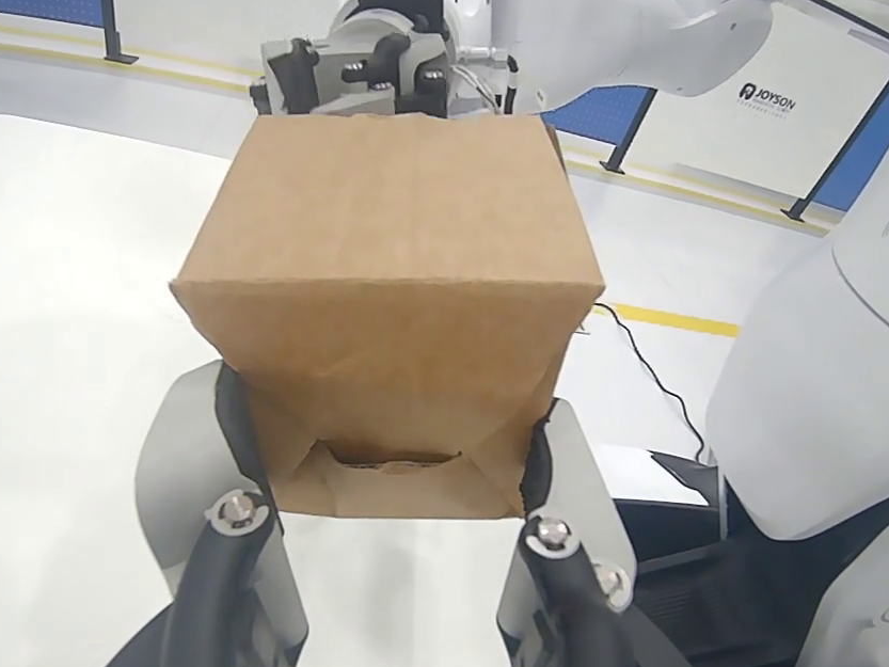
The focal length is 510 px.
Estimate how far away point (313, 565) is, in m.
0.303
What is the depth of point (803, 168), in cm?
324.4
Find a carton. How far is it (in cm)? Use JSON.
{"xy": [397, 234], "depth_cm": 9.3}
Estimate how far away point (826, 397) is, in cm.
32.6
